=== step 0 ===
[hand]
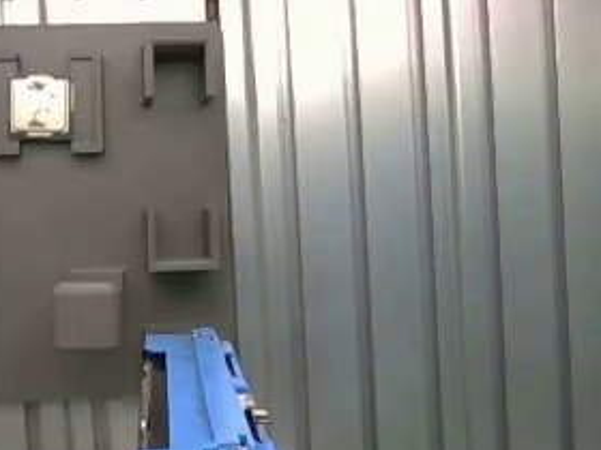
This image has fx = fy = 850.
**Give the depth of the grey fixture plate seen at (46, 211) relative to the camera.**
From the viewpoint of this photo, the grey fixture plate seen at (46, 211) is 18 inches away.

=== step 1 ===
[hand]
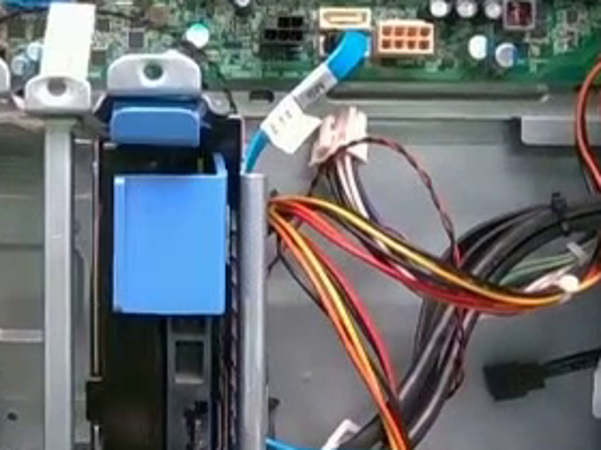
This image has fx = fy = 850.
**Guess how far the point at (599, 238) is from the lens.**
From the lens, the point at (599, 238) is about 11 inches away.

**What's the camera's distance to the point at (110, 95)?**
The point at (110, 95) appears at a camera distance of 6 inches.

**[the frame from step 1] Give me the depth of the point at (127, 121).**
The distance between the lens and the point at (127, 121) is 6 inches.

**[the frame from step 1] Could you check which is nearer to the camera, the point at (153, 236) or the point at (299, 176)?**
Comparing how far the point at (153, 236) and the point at (299, 176) are from the camera, the nearer is the point at (153, 236).

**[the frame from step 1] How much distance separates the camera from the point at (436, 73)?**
The range from the camera to the point at (436, 73) is 12 inches.

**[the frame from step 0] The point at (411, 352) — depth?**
Judging by eye, the point at (411, 352) is 21 inches from the camera.

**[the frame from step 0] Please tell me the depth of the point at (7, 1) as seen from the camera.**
The camera sees the point at (7, 1) at a depth of 19 inches.

